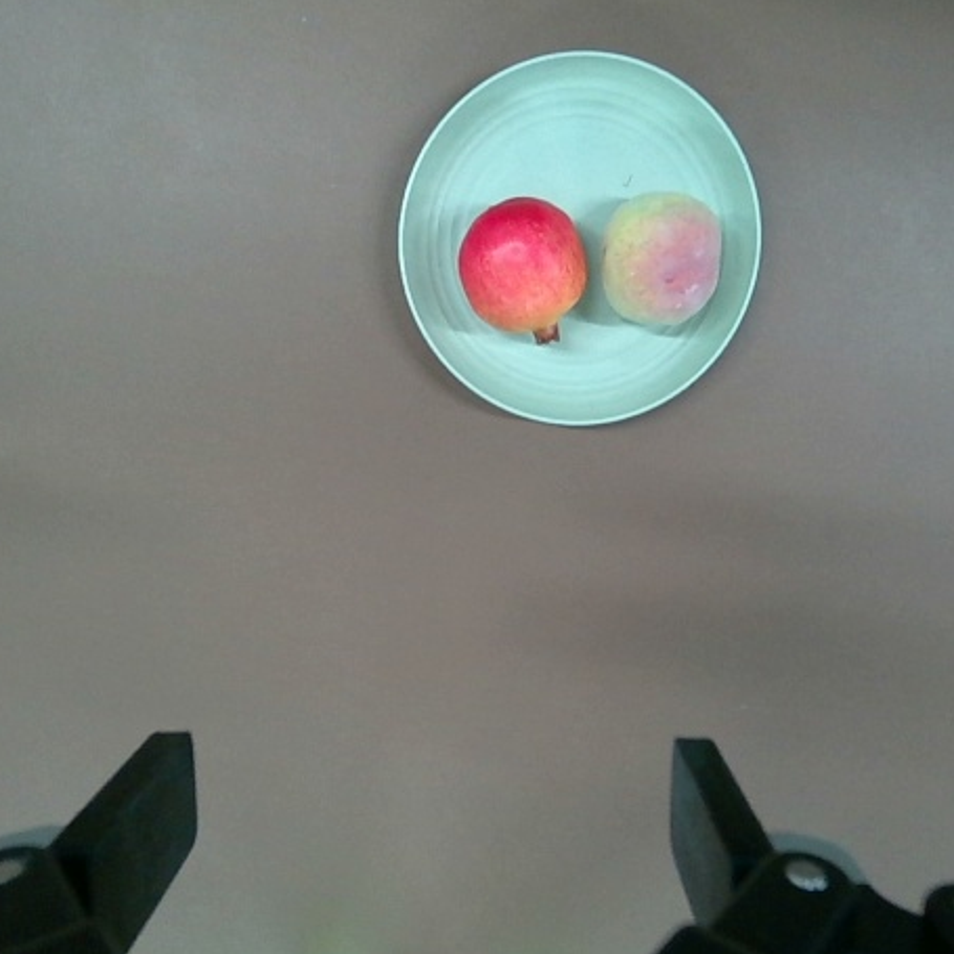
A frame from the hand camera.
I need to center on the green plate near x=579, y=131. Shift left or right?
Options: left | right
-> right
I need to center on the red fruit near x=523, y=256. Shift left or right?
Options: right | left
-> right
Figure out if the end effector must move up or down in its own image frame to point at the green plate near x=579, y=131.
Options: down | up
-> up
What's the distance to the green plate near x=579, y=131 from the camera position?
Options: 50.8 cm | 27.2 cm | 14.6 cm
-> 50.8 cm
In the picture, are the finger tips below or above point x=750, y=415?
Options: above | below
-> below
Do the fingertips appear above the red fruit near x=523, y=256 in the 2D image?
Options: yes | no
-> no
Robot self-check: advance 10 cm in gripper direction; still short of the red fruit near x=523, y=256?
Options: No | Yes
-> Yes
